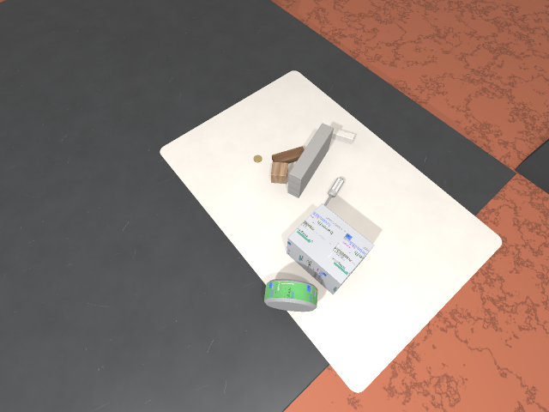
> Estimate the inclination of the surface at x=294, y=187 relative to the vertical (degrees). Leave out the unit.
0
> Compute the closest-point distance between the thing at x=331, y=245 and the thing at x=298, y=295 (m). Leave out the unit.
0.022
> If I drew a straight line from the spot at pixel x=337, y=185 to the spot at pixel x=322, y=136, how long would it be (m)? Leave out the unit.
0.101
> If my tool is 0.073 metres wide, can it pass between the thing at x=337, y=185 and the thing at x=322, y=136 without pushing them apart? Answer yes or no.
no
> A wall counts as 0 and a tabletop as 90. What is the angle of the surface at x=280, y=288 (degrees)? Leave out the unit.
65
